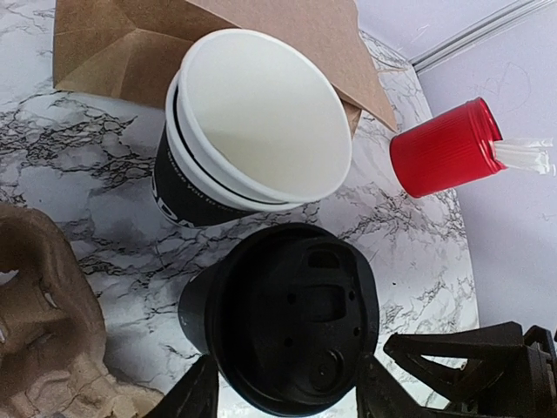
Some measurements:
[INFO] finger alignment to the cup at pixel x=283, y=313: left 0.1 centimetres, up 1.0 centimetres
[INFO] the red cylinder lateral displacement: right 21.4 centimetres
[INFO] the red cylinder z distance from camera: 34.1 centimetres
